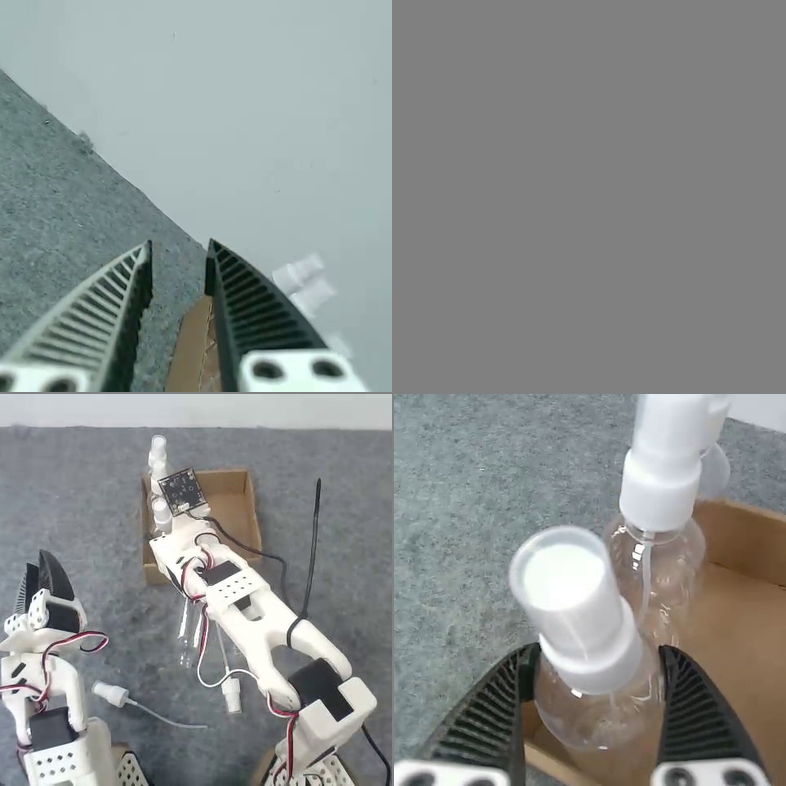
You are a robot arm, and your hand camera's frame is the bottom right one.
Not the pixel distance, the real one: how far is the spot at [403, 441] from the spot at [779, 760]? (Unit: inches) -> That's roughly 16.5 in.
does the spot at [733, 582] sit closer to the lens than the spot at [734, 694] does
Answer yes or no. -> no
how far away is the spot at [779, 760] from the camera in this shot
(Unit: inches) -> Around 8.4 in.
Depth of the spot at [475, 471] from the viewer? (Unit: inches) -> It's about 13.7 in away.
